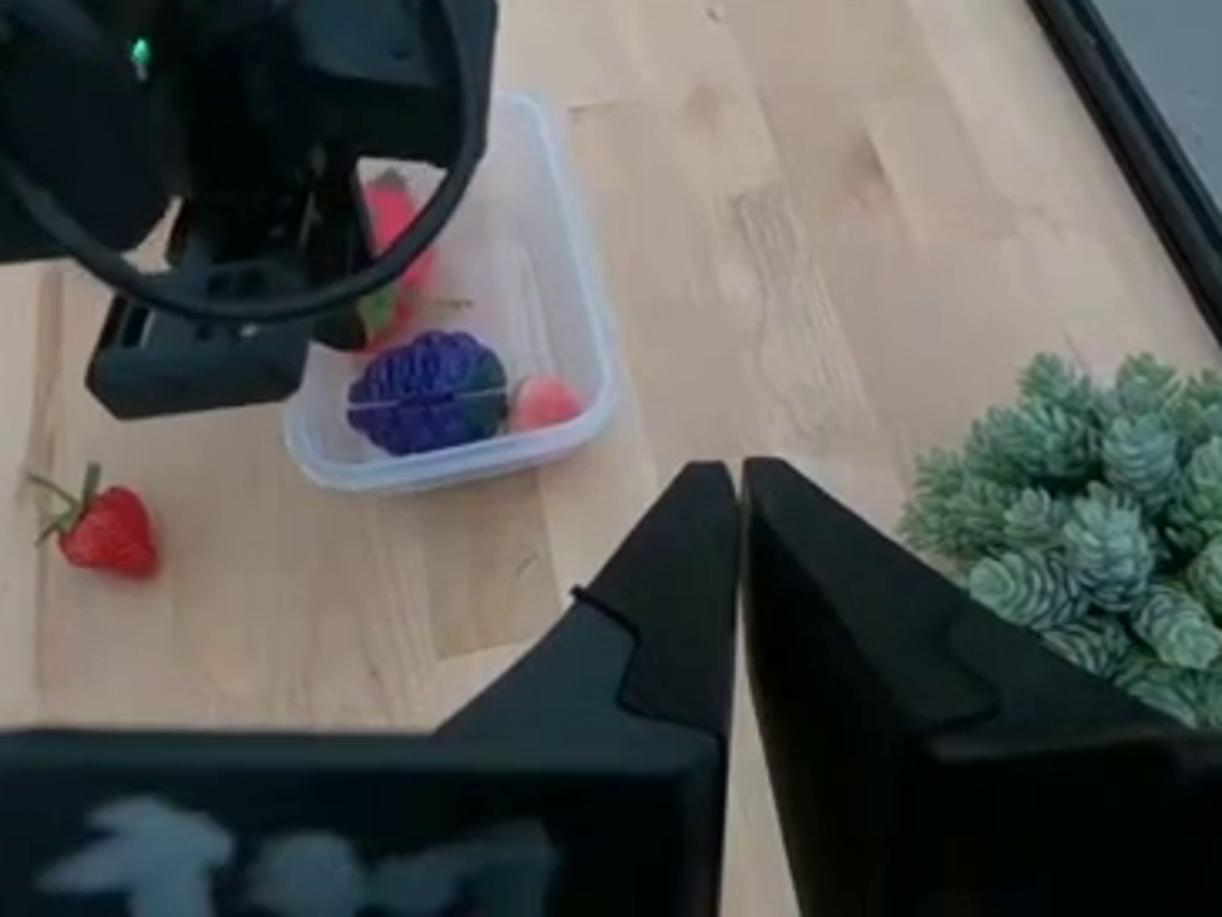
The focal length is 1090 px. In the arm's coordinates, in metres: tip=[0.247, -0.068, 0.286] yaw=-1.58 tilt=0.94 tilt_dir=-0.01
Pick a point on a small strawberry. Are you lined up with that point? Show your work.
Small strawberry: pixel (102, 525)
Where the gripper would land if lowered vertically: (651, 868)
Offset right in the image ≈ -0.197 m
Offset up in the image ≈ 0.106 m
Image right, in the arm's axes = (cos(yaw), sin(yaw)) = (cos(-1.58), sin(-1.58)) = (-0.009, -1.000)
Image up, in the arm's axes = (-sin(yaw), cos(yaw)) = (1.000, -0.009)
Move = offset right × image right + offset up × image up = -0.197 × (-0.009, -1.000) + 0.106 × (1.000, -0.009) = (0.108, 0.196) m
Goal = tip + move = (0.247, -0.068) + (0.108, 0.196) = (0.355, 0.128) m
Distance to move = √(0.108² + 0.196²) = 0.224 m
Lined up (within 0.02 m)? 0.224 ≥ 0.02, so no
